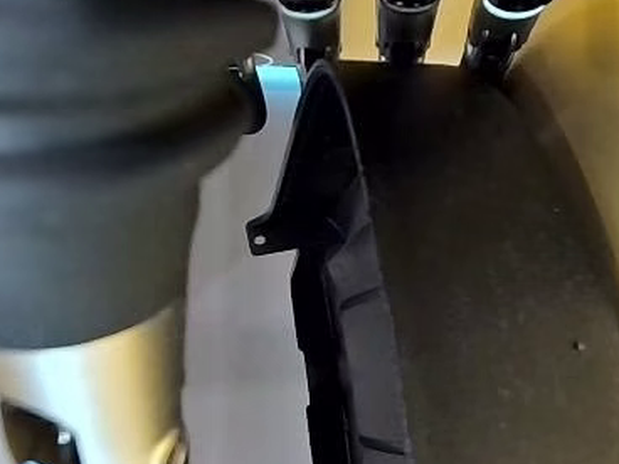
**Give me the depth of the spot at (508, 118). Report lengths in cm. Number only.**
11.7

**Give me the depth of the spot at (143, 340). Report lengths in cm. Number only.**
7.5

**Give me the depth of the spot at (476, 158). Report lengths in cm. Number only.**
10.8

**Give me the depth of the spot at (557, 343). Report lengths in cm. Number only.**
9.4

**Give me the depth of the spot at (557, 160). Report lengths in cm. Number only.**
13.6

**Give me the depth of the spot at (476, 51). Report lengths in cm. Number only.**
12.8

